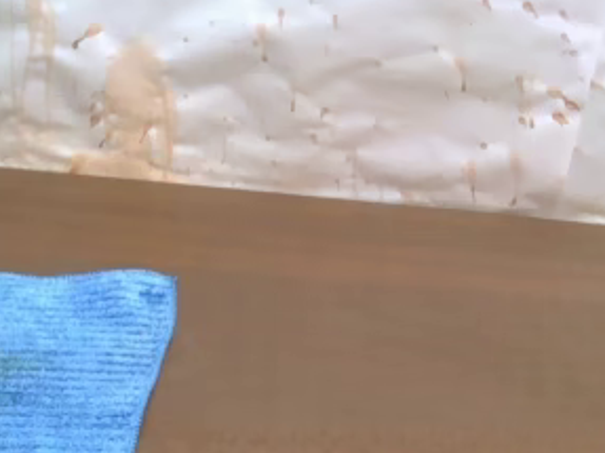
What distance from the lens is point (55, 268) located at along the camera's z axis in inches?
18.38

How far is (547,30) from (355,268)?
266 mm

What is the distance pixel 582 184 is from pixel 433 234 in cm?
16.7

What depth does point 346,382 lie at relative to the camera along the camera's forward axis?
0.391m

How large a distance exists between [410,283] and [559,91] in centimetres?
23.8

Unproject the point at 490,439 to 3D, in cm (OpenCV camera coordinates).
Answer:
(10.2, 11.6, 36.0)

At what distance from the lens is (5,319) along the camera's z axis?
405 mm

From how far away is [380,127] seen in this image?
61.0 centimetres

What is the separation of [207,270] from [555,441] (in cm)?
25.5

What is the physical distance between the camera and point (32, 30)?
1.883 feet

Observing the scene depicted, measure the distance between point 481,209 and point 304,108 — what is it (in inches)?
7.54

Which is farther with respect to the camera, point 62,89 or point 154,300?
point 62,89

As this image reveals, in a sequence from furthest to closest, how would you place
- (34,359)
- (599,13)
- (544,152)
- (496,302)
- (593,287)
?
(544,152), (599,13), (593,287), (496,302), (34,359)

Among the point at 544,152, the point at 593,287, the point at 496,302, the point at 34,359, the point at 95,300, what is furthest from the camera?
the point at 544,152

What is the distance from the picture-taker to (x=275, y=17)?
57.4 cm

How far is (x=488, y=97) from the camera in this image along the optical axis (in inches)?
23.67

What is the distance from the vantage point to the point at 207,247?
52.0cm

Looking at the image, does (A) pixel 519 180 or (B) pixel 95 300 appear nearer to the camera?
(B) pixel 95 300

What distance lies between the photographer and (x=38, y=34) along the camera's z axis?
575 millimetres

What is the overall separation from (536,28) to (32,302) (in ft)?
1.475

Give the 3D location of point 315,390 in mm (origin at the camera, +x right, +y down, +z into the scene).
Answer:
(7, 93, 382)

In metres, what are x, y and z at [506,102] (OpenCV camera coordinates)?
(0.180, -0.109, 0.603)

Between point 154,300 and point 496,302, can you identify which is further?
point 496,302
